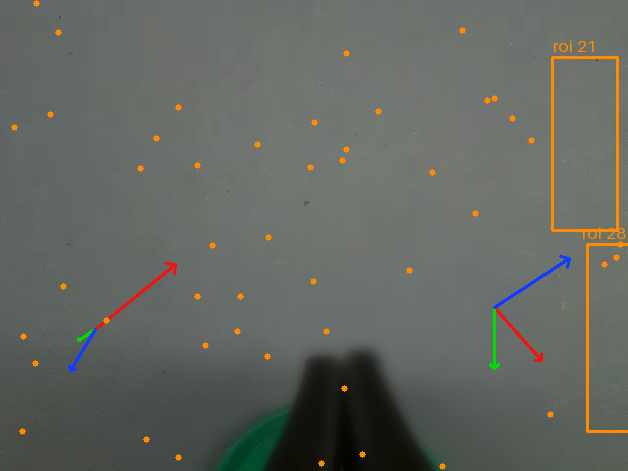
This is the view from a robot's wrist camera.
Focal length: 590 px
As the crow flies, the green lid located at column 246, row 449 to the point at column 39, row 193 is 11.9 cm.
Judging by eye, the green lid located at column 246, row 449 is 20.7 cm from the camera.
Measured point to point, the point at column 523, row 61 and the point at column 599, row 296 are 8.5 cm apart.
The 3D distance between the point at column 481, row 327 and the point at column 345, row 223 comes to 5.9 cm.
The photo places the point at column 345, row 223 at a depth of 21.2 cm.
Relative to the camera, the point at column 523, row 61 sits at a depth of 21.0 cm.
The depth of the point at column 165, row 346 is 21.5 cm.
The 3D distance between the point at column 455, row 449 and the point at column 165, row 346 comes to 10.7 cm.
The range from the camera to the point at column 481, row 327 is 20.6 cm.
